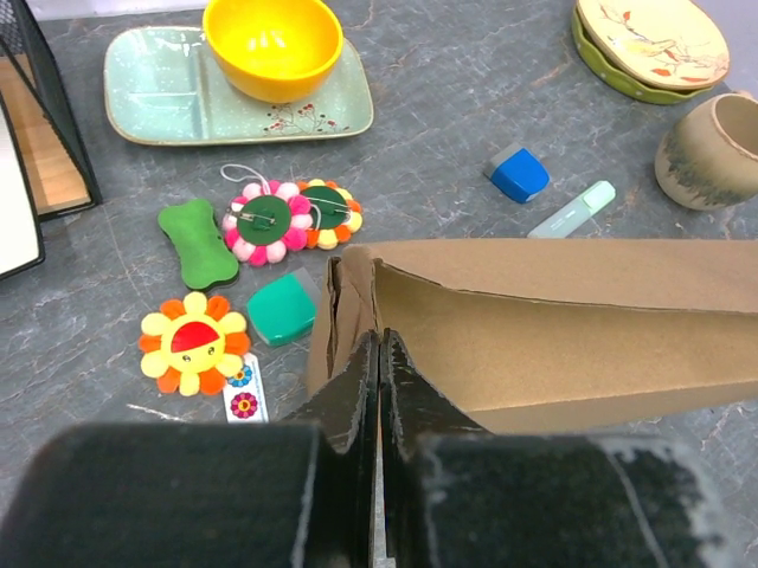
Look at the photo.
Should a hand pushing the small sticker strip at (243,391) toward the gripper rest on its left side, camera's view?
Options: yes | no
yes
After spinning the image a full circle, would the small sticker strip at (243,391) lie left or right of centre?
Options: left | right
left
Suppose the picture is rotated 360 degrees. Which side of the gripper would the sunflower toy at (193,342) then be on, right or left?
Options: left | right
left
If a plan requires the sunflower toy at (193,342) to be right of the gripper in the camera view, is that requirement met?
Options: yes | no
no
